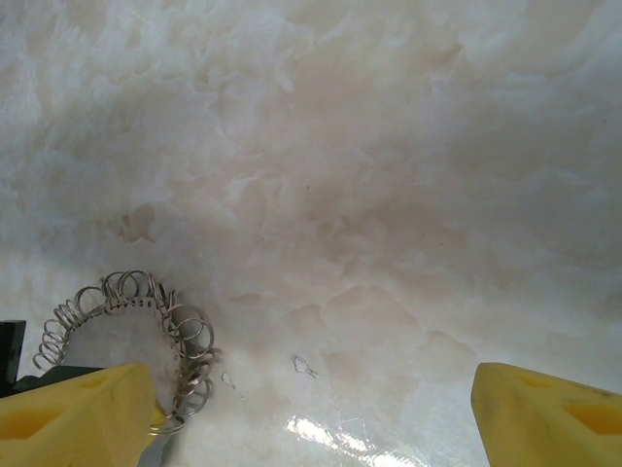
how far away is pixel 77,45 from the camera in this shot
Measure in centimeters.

approximately 34.6 cm

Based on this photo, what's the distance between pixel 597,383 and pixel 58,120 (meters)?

approximately 0.431 m

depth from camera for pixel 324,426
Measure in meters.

approximately 0.176 m

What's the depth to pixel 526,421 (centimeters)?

approximately 7.2 cm

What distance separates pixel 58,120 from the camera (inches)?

approximately 13.9 in

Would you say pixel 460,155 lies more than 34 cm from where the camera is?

no

